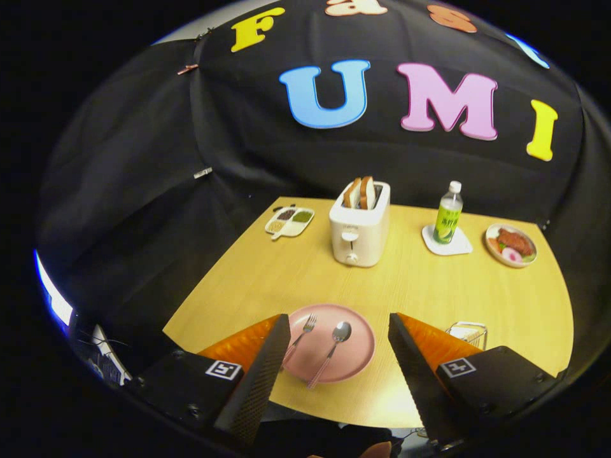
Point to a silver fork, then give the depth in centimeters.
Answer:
[307, 329], 39.9 centimeters

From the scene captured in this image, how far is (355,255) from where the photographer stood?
0.509m

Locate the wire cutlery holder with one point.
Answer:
[467, 333]

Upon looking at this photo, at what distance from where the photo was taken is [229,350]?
9.1 centimetres

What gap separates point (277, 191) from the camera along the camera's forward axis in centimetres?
100.5

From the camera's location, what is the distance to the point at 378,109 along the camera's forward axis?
553 mm

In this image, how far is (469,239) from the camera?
0.496 meters

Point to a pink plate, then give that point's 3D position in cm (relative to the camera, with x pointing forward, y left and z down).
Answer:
[356, 357], at (31.6, -8.6, 28.0)

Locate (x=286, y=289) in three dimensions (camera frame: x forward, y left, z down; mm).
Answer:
(519, 52, 177)

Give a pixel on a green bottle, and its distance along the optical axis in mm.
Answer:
[449, 219], 439 mm

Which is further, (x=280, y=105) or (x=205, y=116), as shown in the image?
(x=205, y=116)

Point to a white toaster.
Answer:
(359,231)

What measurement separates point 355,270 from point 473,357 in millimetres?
481

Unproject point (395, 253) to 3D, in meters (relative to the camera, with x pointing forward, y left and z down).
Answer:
(0.537, -0.249, 0.078)

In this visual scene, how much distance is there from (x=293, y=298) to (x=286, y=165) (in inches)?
25.35

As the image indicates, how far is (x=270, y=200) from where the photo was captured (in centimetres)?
106.5

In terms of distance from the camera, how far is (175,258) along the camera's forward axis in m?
0.862

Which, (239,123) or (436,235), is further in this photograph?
(239,123)

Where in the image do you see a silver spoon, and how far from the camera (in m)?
[333, 349], 0.342 m

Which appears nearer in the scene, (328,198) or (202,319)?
(202,319)

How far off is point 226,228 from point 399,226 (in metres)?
0.884

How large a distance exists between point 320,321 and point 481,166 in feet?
2.508

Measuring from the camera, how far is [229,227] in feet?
3.689
